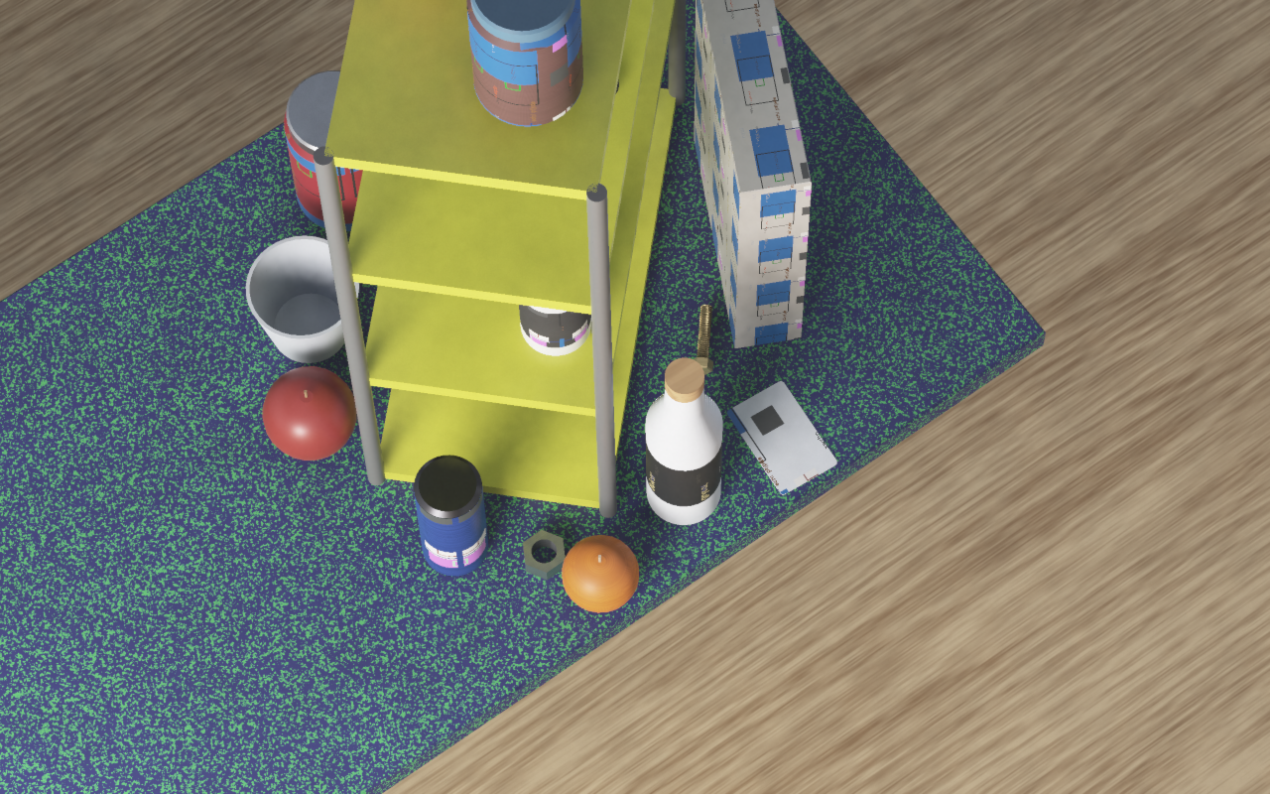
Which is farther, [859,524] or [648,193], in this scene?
[859,524]

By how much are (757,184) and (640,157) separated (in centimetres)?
14.1

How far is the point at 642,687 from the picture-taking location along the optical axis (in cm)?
417.0

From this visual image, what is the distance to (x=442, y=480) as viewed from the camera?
334.9 centimetres

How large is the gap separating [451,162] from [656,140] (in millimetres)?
658

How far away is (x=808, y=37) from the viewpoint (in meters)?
4.446

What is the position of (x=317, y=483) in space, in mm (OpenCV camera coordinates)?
(-255, 70, 3494)

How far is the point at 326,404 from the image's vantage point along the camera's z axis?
3.448 metres

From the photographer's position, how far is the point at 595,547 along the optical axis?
3.411 metres

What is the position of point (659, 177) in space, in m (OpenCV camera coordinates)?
(0.020, -0.182, 3.584)

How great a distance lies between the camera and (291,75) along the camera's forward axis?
4.433m

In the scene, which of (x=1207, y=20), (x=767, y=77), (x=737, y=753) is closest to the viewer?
(x=767, y=77)

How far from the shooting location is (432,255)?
3.139 metres

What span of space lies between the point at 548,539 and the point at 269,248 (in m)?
0.326

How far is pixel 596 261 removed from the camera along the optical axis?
3.033 metres

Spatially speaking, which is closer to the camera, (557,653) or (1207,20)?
(557,653)

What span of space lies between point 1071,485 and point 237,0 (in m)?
0.997
